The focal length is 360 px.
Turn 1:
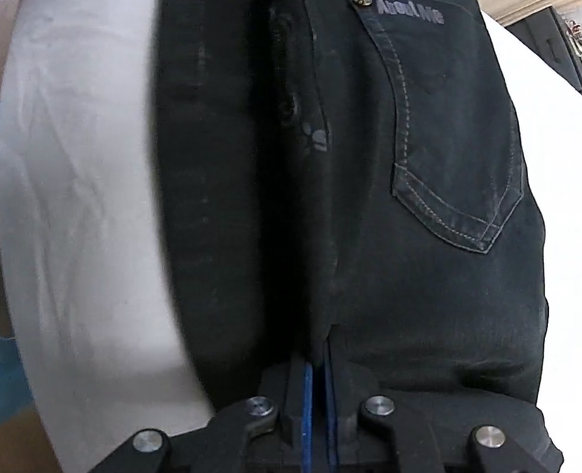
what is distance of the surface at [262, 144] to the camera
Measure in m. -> 0.151 metres
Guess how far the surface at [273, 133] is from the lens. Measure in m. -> 0.153 metres
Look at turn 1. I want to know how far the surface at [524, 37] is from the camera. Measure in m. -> 1.411 metres
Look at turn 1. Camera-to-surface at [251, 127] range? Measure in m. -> 0.151 metres
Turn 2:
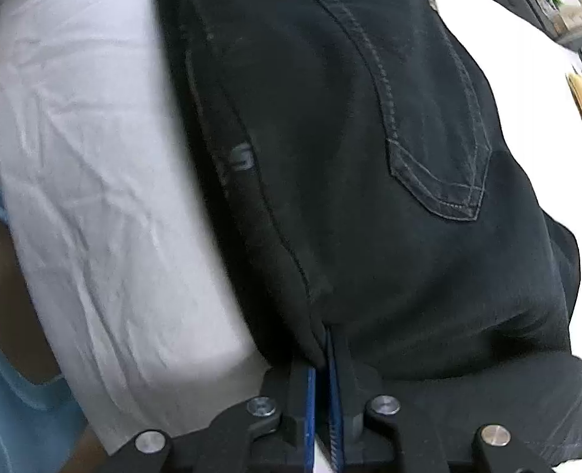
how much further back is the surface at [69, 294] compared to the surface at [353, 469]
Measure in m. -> 0.027 metres
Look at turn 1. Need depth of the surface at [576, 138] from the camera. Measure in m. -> 0.542 metres
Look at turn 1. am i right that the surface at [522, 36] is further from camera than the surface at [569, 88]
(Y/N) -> Y
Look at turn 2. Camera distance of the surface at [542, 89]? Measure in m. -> 0.437 metres
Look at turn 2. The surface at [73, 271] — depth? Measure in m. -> 0.091 metres
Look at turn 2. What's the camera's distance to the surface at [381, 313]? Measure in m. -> 0.125 metres
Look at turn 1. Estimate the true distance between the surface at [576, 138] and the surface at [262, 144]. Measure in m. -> 0.718 metres
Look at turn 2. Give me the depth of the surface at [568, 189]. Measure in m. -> 0.382 metres
